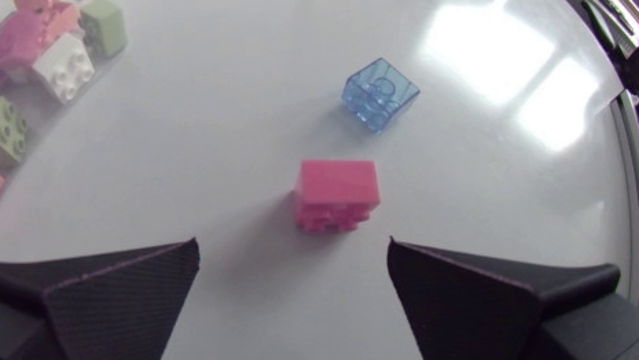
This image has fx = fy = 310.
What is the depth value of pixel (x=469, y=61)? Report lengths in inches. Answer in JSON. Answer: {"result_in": 9.0}
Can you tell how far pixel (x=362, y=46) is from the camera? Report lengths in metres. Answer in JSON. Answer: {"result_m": 0.207}
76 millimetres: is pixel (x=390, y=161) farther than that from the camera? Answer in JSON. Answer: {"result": true}
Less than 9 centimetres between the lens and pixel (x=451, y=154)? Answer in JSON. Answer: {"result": false}
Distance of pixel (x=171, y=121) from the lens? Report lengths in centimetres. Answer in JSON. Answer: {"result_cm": 15.5}
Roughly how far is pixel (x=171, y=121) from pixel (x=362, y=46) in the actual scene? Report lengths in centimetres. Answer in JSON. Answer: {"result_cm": 13.9}
